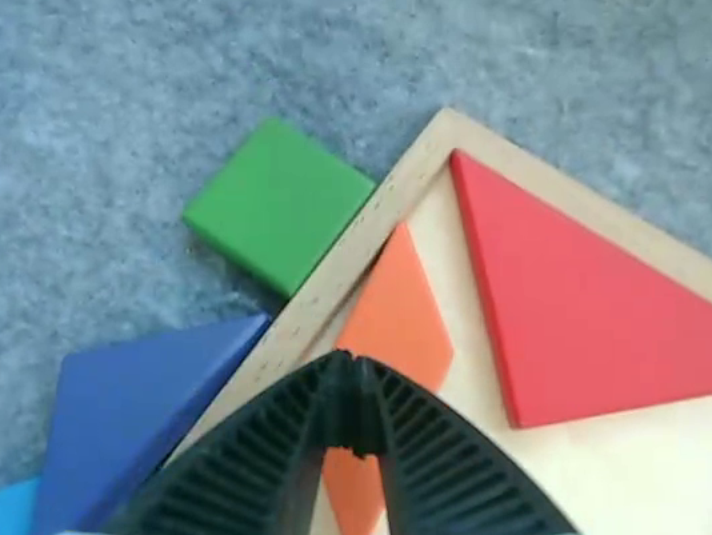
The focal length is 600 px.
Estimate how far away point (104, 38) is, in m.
0.17
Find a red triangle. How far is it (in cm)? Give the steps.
Position in the image: (588, 296)
Endpoints: (531, 426), (632, 256)
Span in the image = sqrt((632 - 531)^2 + (426 - 256)^2) = 198 px
Actual span: about 4.6 cm
Depth = focal length * actual span / span in the image = 600 * 4.6 / 198 = 13.9 cm
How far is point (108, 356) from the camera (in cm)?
13.3
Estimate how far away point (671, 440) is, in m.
0.14
